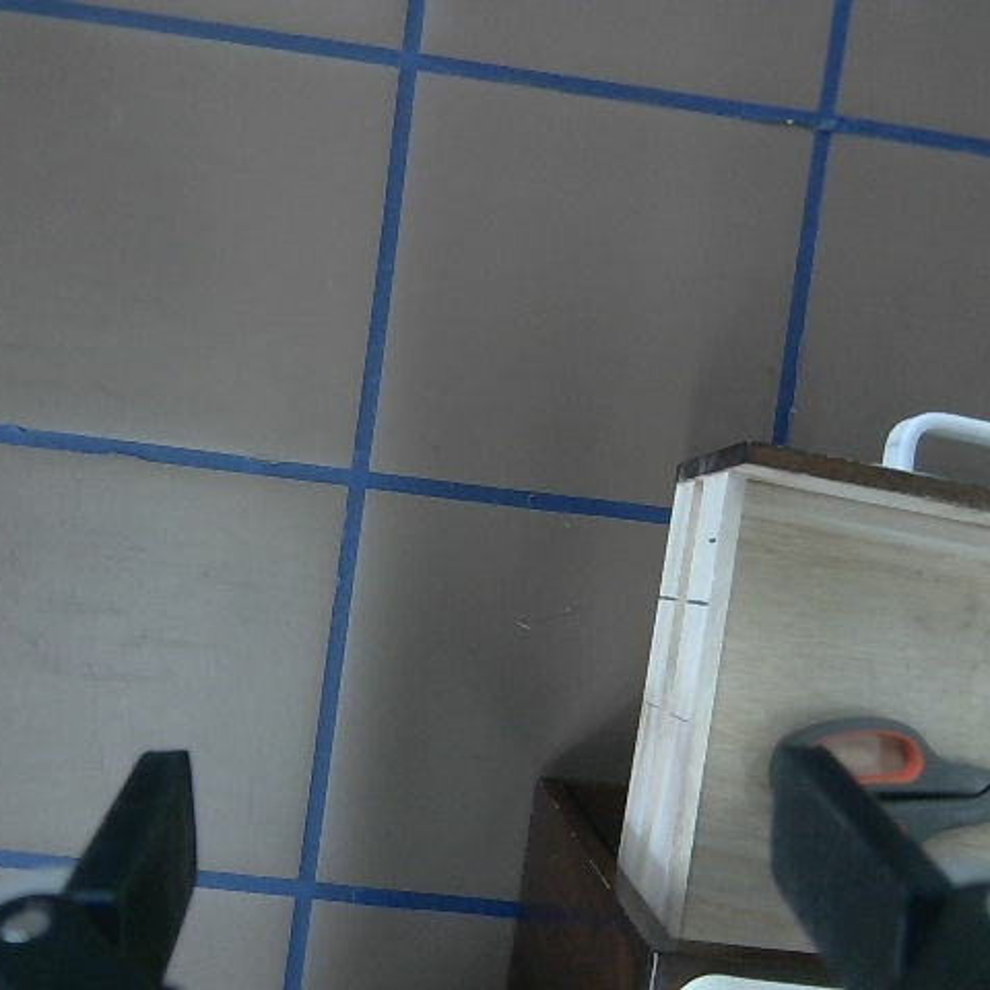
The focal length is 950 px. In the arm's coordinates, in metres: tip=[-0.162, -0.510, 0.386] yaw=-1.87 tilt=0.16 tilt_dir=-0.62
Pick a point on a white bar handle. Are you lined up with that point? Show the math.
White bar handle: pixel (960, 427)
Going straight down, the gripper lands at: (393, 628)
Gap right in the picture ≈ 0.253 m
Gap up in the picture ≈ 0.098 m
Picture right, in the arm's axes = (cos(yaw), sin(yaw)) = (cos(-1.87), sin(-1.87)) = (-0.295, -0.956)
Picture up, in the arm's axes = (-sin(yaw), cos(yaw)) = (0.956, -0.295)
Move = gap right * picture right + gap up * picture up = 0.253 * (-0.295, -0.956) + 0.098 * (0.956, -0.295) = (0.019, -0.271) m
Target = tip + move = (-0.162, -0.510) + (0.019, -0.271) = (-0.143, -0.781) m
Length of the move = sqrt(0.019^2 + (-0.271)^2) = 0.272 m
Lined up (within 0.02 m)? 0.272 >= 0.02, so no
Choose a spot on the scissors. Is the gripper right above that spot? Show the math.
Scissors: pixel (931, 795)
Going straight down, the gripper lands at: (393, 628)
Gap right in the picture ≈ 0.239 m
Gap up in the picture ≈ -0.069 m
Picture right, in the arm's axes = (cos(yaw), sin(yaw)) = (cos(-1.87), sin(-1.87)) = (-0.295, -0.956)
Picture up, in the arm's axes = (-sin(yaw), cos(yaw)) = (0.956, -0.295)
Move = gap right * picture right + gap up * picture up = 0.239 * (-0.295, -0.956) + (-0.069) * (0.956, -0.295) = (-0.136, -0.208) m
Target = tip + move = (-0.162, -0.510) + (-0.136, -0.208) = (-0.298, -0.718) m
Length of the move = sqrt((-0.136)^2 + (-0.208)^2) = 0.249 m
Lined up (within 0.02 m)? 0.249 >= 0.02, so no
